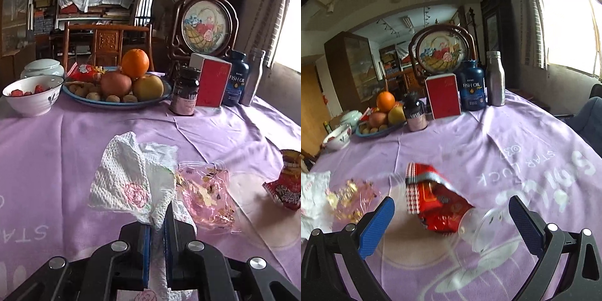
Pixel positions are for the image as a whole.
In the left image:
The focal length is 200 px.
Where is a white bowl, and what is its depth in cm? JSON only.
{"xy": [33, 95], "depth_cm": 33.0}
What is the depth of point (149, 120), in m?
0.420
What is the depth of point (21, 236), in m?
0.173
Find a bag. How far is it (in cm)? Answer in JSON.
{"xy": [292, 178], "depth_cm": 25.1}
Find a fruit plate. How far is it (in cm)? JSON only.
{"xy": [118, 92], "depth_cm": 45.3}
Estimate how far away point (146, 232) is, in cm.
8.8
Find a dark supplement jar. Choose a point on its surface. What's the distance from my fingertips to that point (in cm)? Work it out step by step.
Where the fingertips would meet: at (157, 209), depth ≈ 13.1 cm
Dark supplement jar: at (187, 92), depth ≈ 44.3 cm
Forward = object depth − fingertip depth = 44.3 − 13.1 = 31.2 cm
Right of the fingertips ≈ 6.8 cm
Down from the fingertips ≈ -18.5 cm
Straight-line distance = √(forward² + right² + down²) = √(31.2² + 6.8² + (-18.5)²) = 36.9 cm
